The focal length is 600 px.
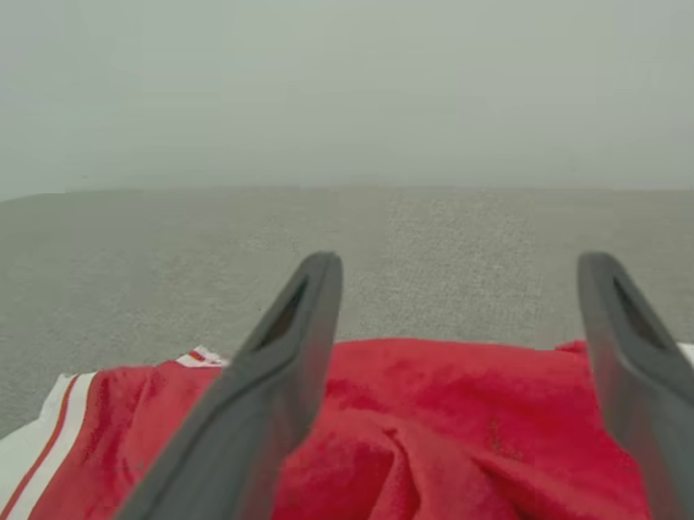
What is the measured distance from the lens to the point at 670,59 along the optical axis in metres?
0.48

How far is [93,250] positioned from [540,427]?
408 millimetres

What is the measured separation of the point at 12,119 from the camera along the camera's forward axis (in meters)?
0.90

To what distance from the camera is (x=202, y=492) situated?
0.07 metres

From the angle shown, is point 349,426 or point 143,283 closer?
point 349,426

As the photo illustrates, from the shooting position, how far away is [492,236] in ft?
1.28

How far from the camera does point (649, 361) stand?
0.249 feet

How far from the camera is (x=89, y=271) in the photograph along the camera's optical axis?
1.584 ft

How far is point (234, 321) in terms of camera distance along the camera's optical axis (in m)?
0.38

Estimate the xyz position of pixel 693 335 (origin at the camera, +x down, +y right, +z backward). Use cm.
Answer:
(3.8, 16.9, -27.0)

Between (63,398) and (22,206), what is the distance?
0.45 meters

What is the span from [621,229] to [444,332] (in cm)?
14.3

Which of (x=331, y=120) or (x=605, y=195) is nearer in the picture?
(x=605, y=195)

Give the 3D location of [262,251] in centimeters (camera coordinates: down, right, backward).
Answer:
(-0.7, -5.9, -44.4)

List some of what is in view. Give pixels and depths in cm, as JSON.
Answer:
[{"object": "garment", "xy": [457, 464], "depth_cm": 20.0}]

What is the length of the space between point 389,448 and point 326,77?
514 millimetres

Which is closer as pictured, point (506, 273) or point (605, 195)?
point (506, 273)

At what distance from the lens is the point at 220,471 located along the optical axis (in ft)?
0.24
